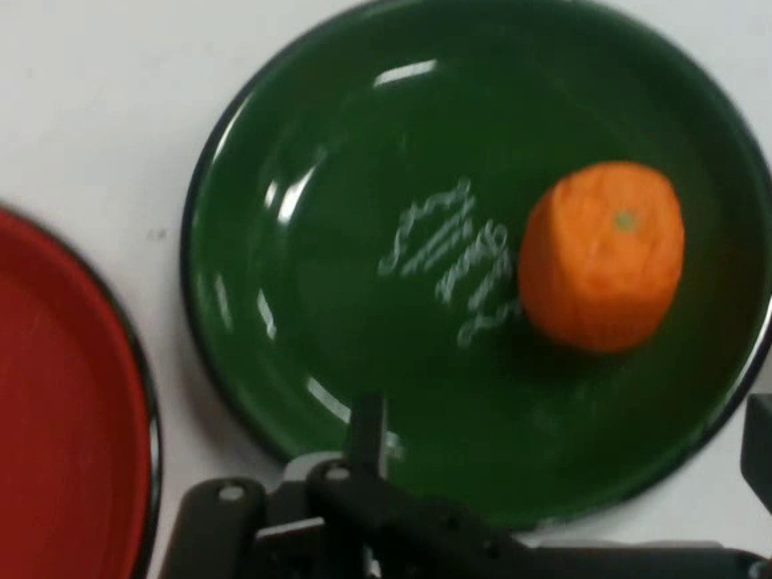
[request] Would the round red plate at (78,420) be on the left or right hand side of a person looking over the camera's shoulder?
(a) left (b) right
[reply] (a)
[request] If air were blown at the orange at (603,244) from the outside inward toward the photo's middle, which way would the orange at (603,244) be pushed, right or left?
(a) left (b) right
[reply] (a)
